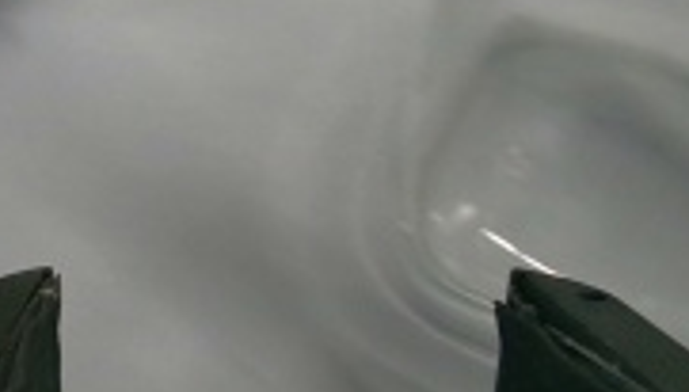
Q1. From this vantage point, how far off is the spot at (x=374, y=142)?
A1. Around 158 mm.

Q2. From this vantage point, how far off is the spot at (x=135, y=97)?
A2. Around 160 mm.

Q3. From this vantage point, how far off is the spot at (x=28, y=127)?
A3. Around 152 mm.

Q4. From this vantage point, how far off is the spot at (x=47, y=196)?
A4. Around 143 mm.

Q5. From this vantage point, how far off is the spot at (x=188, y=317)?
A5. Around 132 mm.

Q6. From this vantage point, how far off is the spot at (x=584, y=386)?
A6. Around 81 mm.

